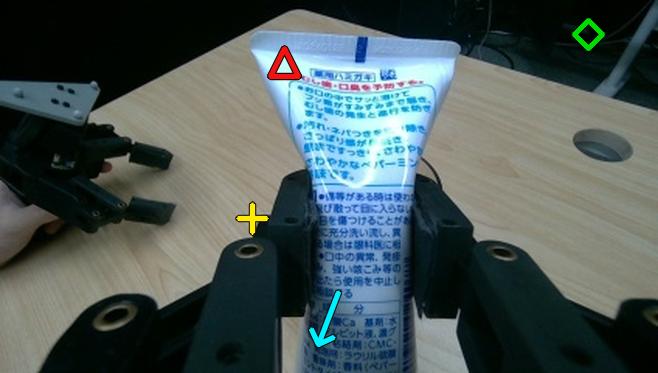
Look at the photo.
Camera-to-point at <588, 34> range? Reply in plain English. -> It's 63.4 inches away.
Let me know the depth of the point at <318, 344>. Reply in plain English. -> I'd estimate 3.4 inches.
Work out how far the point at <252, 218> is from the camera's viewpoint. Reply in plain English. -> 12.6 inches, roughly.
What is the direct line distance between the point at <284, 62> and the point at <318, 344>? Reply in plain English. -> Looks like 3.0 inches.
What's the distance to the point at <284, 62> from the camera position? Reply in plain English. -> Somewhere near 3.8 inches.
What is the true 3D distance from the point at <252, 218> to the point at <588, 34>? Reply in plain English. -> Close to 78.7 inches.
